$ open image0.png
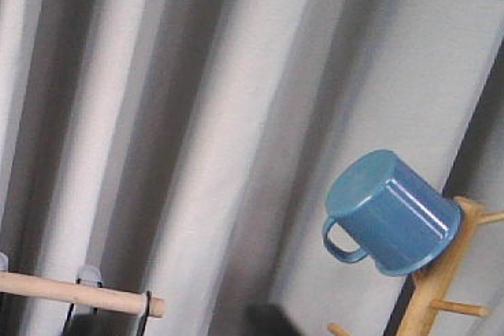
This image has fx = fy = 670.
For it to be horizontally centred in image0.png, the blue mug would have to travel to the left.
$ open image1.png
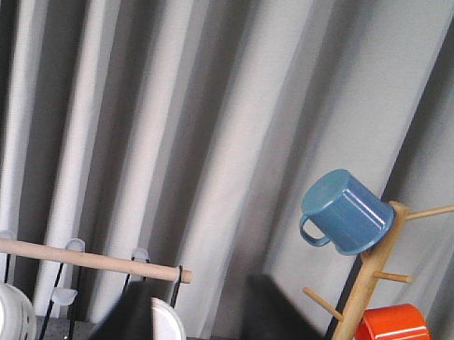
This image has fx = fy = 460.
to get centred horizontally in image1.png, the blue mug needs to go left.
